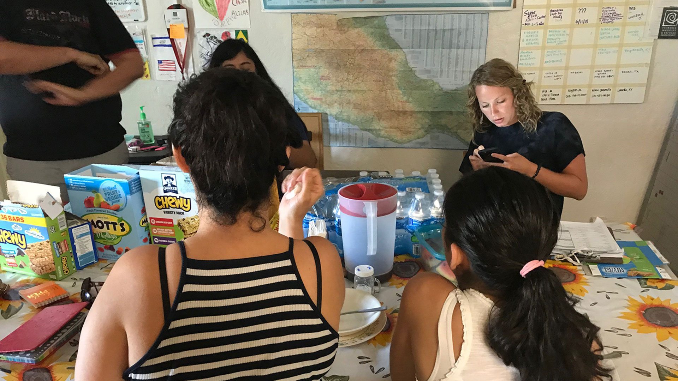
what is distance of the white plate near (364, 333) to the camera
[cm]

Approx. 120.9 cm.

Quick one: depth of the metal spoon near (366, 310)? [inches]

Approx. 49.1 in.

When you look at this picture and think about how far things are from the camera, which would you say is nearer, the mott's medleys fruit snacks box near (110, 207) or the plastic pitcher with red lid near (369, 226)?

The plastic pitcher with red lid.

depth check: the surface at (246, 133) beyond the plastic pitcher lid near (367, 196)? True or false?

False.

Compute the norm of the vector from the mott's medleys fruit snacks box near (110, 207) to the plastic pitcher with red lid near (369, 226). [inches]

Approx. 30.0 in.

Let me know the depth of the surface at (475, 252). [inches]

Approx. 41.2 in.

